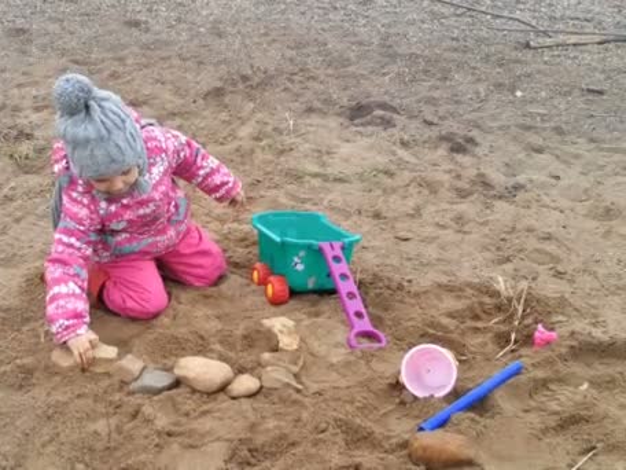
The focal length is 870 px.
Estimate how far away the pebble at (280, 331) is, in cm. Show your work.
Edges: (273, 317), (295, 350)
Physical size ≈ 12.8 cm
Size in pixels = √((295 - 273)² + (350 - 317)²) = 40 px
Depth = focal length · physical size / size in pixels = 870 · 12.8 / 40 = 278.4 cm
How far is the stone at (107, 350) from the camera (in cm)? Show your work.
Edges: (92, 351), (119, 352)
Physical size ≈ 8.2 cm
Size in pixels = √((119 - 92)² + (352 - 351)²) = 27 px
Depth = focal length · physical size / size in pixels = 870 · 8.2 / 27 = 264.2 cm
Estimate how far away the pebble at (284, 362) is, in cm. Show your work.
Edges: (260, 360), (304, 363)
Physical size ≈ 13.4 cm
Size in pixels = √((304 - 260)² + (363 - 360)²) = 44 px
Depth = focal length · physical size / size in pixels = 870 · 13.4 / 44 = 265.0 cm
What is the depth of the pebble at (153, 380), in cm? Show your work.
Edges: (134, 380), (177, 384)
Physical size ≈ 12.7 cm
Size in pixels = √((177 - 134)² + (384 - 380)²) = 43 px
Depth = focal length · physical size / size in pixels = 870 · 12.7 / 43 = 257.0 cm
